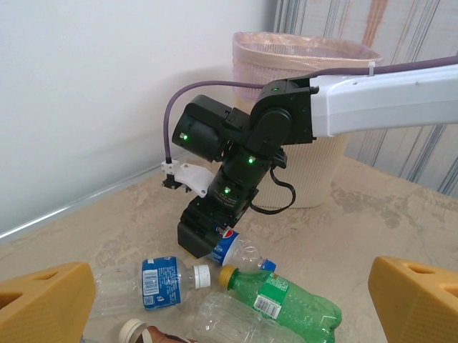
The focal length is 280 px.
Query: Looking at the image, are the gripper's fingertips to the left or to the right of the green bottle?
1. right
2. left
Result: 2
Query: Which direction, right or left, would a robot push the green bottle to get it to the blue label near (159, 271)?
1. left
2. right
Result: 1
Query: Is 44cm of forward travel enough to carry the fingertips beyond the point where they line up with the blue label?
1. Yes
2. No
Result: 1
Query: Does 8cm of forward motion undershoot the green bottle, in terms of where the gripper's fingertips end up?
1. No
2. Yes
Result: 2
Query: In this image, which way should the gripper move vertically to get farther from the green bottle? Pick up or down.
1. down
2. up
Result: 2
